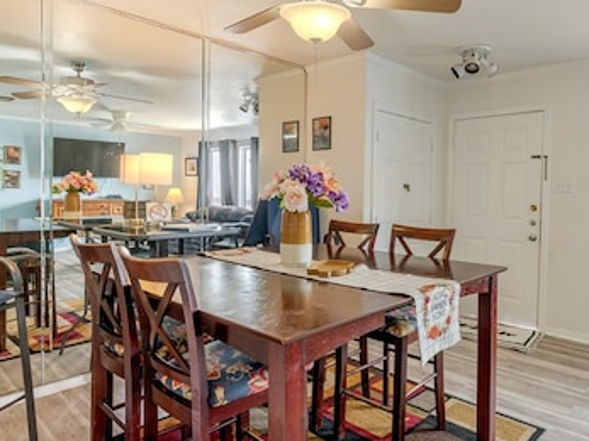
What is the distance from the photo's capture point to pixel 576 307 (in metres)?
3.49

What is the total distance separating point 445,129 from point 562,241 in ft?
5.19

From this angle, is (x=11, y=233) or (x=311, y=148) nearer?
(x=11, y=233)

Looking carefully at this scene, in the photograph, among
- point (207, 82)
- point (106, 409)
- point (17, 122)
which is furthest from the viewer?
point (207, 82)

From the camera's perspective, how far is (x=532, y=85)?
3.67m

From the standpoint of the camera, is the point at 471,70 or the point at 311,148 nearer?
the point at 471,70

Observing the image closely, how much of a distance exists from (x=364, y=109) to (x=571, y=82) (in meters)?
1.80

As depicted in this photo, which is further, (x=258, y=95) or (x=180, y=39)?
(x=258, y=95)

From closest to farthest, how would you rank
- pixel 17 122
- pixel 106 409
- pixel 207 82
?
1. pixel 106 409
2. pixel 17 122
3. pixel 207 82

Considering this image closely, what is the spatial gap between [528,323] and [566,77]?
222 centimetres

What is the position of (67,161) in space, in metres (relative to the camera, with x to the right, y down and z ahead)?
(-1.40, -0.38, 3.04)

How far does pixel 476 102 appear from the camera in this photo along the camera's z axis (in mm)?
4102

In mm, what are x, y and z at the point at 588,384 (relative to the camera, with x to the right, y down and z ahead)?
(1914, 1063, 2660)

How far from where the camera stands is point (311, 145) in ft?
13.1

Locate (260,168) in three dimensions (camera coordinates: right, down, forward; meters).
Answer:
(-0.27, -0.47, 4.02)

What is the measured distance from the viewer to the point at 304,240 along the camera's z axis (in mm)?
2097

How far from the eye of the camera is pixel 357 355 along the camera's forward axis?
3.36m

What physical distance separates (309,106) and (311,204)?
2092mm

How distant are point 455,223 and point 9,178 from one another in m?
3.65

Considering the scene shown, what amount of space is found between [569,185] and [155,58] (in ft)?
11.5

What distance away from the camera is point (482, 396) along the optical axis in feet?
6.39

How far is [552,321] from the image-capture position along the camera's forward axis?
3654 millimetres

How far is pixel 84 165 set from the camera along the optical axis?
3125 millimetres
